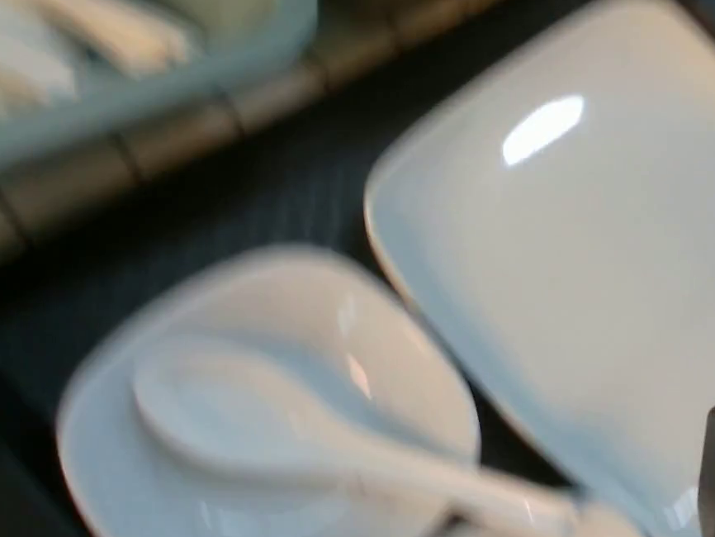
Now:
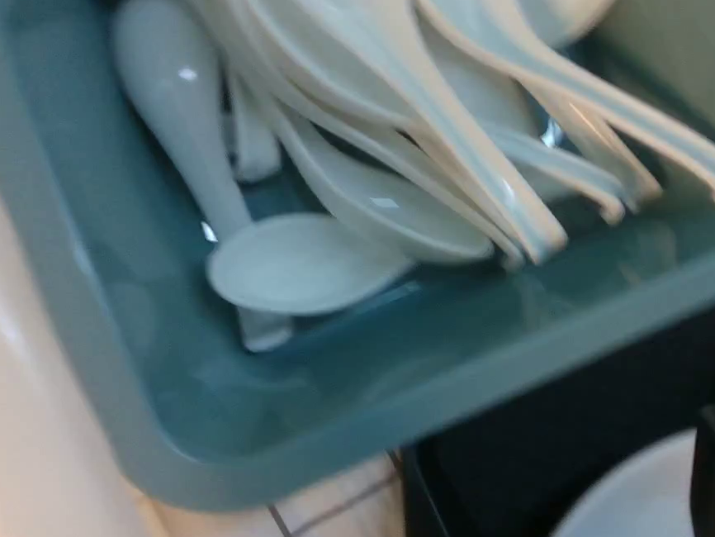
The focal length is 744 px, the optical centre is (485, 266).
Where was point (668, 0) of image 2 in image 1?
out of view
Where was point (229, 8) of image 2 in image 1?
out of view
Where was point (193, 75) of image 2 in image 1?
out of view
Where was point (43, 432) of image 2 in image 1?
out of view
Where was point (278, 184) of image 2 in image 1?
out of view
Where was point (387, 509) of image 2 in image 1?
out of view
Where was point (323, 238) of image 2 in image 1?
out of view
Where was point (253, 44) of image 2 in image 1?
out of view
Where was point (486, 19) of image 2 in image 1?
out of view
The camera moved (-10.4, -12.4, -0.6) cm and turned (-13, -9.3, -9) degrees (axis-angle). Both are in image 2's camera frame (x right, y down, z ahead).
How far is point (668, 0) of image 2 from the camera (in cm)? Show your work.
Match in image 1: out of view, so can't triangulate
Depth ~ 25.7 cm
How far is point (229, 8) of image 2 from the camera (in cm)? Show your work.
Match in image 1: out of view, so can't triangulate
Depth ~ 21.9 cm
